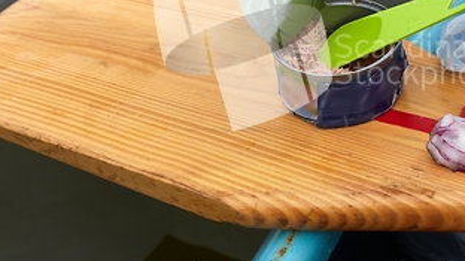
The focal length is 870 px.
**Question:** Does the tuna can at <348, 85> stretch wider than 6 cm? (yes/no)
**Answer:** yes

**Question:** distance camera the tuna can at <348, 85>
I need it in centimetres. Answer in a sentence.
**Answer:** Relative to the camera, the tuna can at <348, 85> sits at a depth of 56.4 cm.

